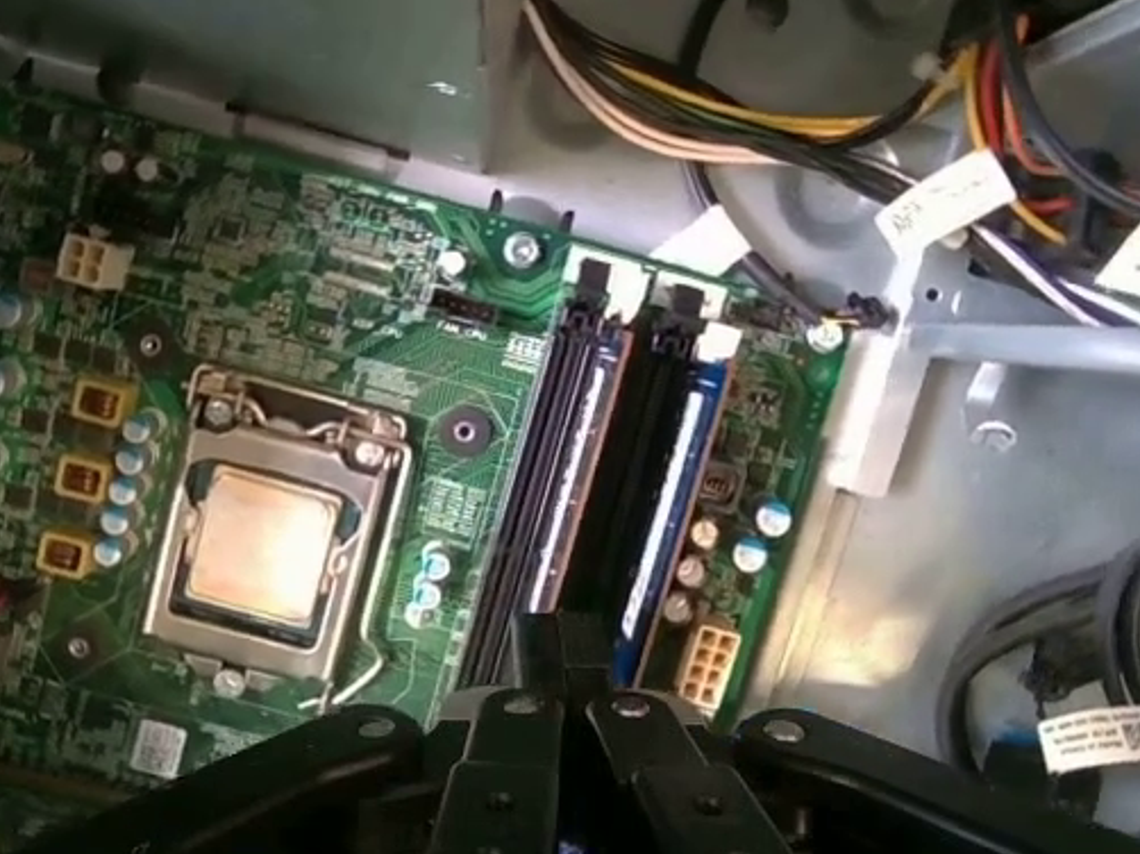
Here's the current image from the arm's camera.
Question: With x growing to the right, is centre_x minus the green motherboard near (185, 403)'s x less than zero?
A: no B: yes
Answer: A

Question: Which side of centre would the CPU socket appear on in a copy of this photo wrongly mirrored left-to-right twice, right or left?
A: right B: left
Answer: B

